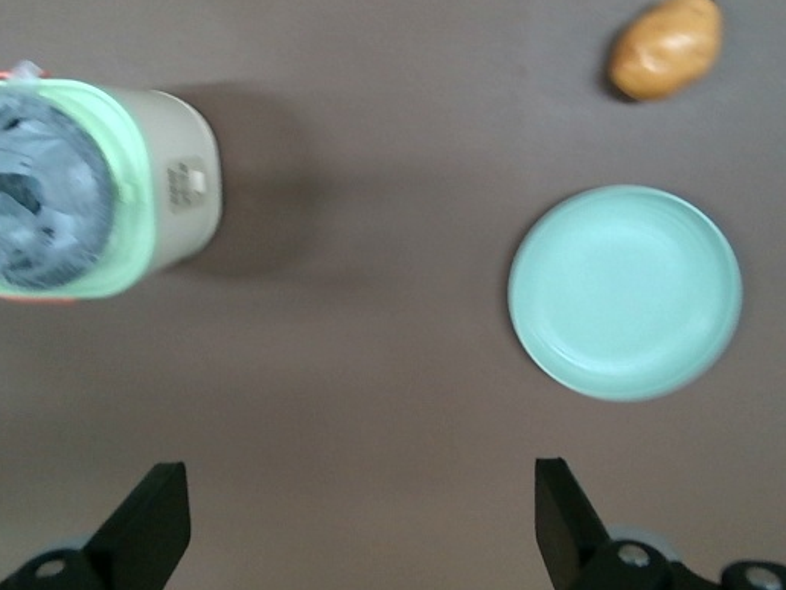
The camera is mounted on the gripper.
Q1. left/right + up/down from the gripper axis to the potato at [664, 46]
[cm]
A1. 21.1 to the right, 17.3 up

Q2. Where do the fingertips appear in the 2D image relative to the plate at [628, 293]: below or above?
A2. below

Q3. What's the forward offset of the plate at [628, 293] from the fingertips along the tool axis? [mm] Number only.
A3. 387

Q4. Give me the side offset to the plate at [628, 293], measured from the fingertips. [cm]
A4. 21.5 to the right

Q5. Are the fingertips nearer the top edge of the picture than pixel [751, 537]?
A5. yes

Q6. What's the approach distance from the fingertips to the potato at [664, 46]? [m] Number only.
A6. 0.326

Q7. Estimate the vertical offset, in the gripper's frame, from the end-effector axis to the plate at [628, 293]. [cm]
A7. 3.6 down

